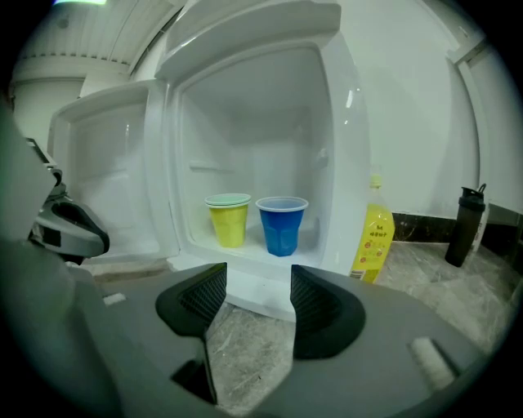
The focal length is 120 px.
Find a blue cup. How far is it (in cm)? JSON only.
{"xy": [281, 227], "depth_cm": 15.2}
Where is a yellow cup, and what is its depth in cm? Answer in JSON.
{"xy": [229, 222], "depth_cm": 18.2}
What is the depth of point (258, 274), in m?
0.17
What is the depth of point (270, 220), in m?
0.16
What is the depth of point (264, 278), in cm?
16.9
